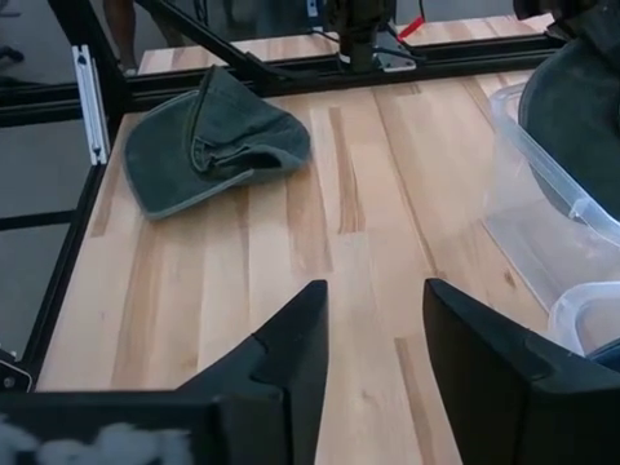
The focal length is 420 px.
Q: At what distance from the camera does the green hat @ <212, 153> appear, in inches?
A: 21.6 in
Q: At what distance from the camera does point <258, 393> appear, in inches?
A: 2.2 in
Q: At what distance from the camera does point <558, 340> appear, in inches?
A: 8.7 in
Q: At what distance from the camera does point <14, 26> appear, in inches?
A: 122.1 in
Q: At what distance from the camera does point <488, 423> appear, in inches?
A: 2.9 in
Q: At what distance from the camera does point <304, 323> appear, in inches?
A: 3.2 in
